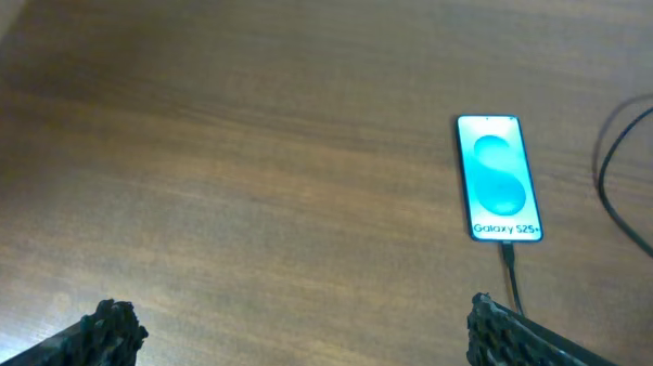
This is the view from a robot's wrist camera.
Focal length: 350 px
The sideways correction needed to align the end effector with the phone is 0.22 m right.
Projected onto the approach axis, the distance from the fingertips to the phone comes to 0.30 m.
